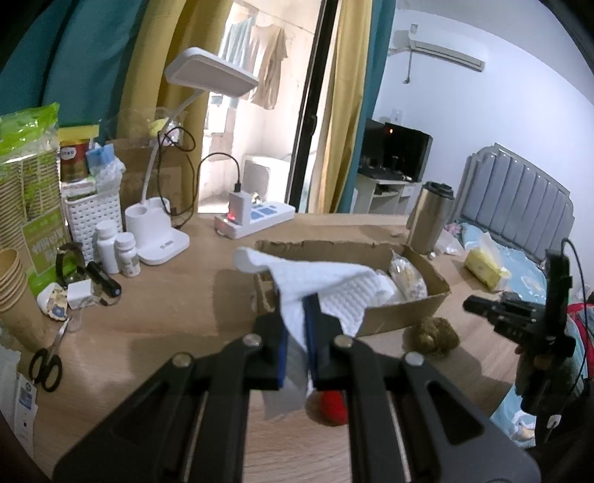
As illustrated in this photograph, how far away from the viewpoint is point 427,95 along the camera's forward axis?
5.254ft

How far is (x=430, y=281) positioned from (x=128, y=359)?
41.6cm

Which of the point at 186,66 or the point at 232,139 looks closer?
the point at 186,66

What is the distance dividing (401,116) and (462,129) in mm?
624

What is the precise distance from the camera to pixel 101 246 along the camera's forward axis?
24.0 centimetres

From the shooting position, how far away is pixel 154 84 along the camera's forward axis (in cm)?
34.9

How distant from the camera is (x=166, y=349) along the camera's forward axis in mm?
196

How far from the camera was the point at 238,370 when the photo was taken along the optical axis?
0.204ft

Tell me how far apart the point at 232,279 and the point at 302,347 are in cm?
25.6

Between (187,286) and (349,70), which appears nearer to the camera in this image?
(187,286)

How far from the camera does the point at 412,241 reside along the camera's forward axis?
504mm

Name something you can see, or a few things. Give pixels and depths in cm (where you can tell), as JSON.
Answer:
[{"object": "power strip", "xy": [256, 219], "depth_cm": 45.8}, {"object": "white waffle cloth", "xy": [327, 286]}, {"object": "open cardboard box", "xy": [405, 316], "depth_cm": 25.5}, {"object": "desk lamp", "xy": [160, 230], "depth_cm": 34.6}]

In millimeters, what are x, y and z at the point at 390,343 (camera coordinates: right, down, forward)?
(124, 135, 256)

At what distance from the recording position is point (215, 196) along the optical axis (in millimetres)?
2531

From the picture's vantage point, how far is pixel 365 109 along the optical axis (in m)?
1.074

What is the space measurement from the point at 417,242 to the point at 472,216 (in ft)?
6.152

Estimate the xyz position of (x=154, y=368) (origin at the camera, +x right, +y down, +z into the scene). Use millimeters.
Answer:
(-144, 131, 173)

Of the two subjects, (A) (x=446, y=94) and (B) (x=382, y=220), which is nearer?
(B) (x=382, y=220)
